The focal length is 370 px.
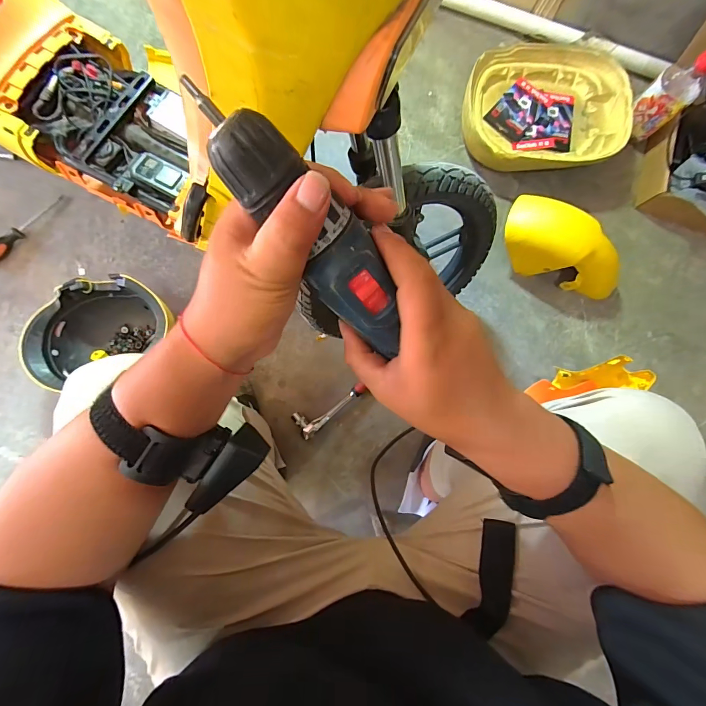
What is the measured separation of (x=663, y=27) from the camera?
3.196 ft

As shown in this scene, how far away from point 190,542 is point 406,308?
27.3 centimetres

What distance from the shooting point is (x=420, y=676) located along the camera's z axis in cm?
23.0

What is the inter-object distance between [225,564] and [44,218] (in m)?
0.900

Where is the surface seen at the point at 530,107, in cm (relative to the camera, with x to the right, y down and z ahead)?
(43.6, -60.4, 90.2)

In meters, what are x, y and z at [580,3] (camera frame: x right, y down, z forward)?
(0.594, -0.913, 0.956)

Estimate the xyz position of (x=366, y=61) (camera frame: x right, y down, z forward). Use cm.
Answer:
(1.0, -20.5, 25.8)

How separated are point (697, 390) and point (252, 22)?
1.208 meters

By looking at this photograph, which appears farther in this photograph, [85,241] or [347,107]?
[85,241]

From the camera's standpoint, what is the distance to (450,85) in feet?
3.108

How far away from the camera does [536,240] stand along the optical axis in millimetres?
797

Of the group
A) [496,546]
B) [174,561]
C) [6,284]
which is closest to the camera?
[174,561]

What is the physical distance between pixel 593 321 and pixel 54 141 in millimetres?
1183

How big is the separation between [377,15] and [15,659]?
1.452ft

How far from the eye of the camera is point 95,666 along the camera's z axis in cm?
23.4

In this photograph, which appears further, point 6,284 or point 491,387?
point 6,284

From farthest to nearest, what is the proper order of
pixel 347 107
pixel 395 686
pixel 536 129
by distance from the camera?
pixel 536 129
pixel 347 107
pixel 395 686

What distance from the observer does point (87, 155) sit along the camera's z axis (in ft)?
1.978

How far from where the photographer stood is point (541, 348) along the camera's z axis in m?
0.891

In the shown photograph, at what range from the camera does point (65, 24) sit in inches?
24.05

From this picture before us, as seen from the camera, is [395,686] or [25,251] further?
[25,251]

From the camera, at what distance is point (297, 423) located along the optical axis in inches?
31.14

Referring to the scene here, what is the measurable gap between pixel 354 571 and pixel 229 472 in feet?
0.738
